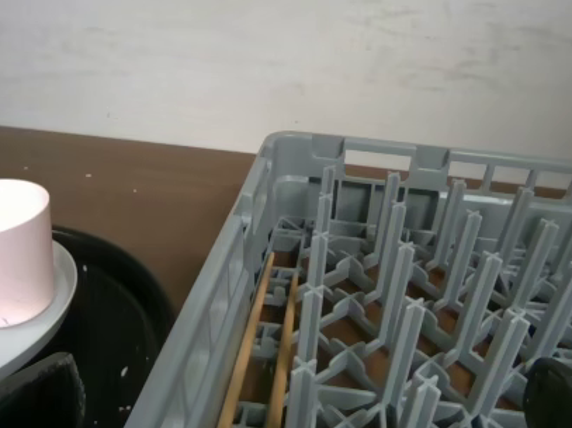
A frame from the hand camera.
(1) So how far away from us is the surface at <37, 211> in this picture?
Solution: around 29.7 cm
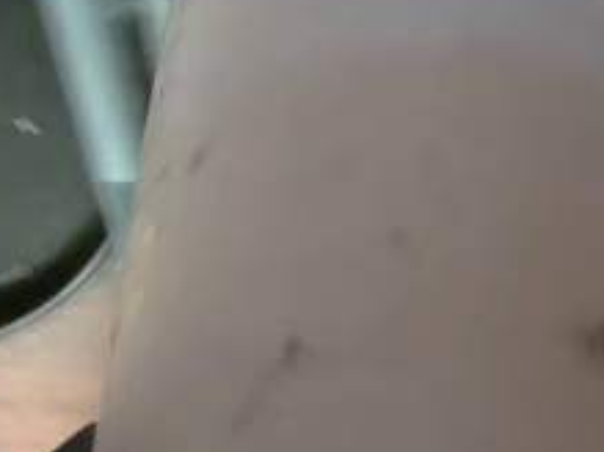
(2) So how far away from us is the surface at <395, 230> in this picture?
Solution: around 6.8 cm
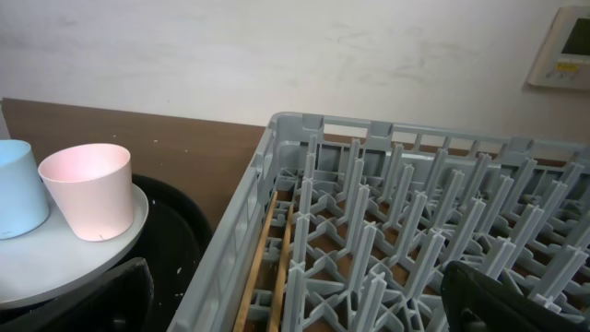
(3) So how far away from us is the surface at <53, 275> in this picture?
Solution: around 27.9 cm
